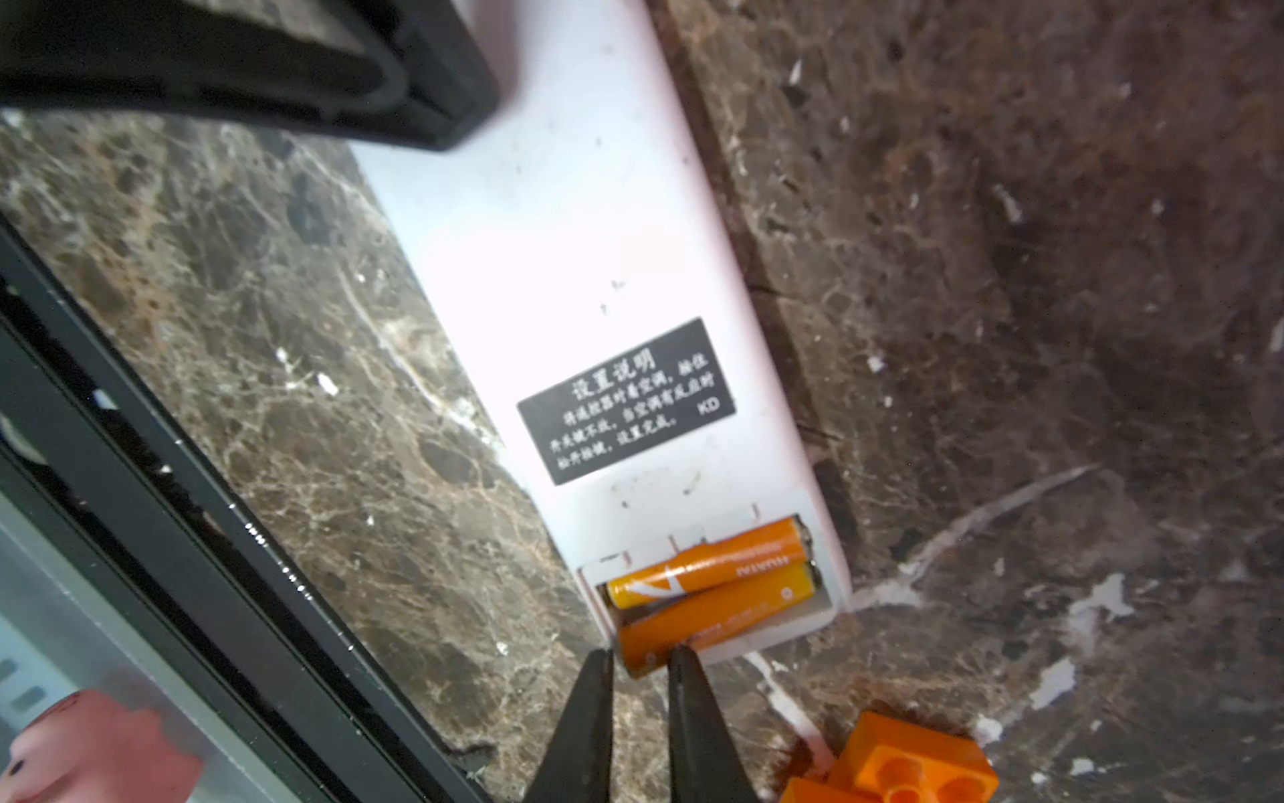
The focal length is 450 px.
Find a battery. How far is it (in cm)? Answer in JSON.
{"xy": [723, 613], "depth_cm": 9.3}
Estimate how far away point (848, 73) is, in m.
0.079
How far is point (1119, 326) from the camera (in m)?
0.087
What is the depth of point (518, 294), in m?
0.077
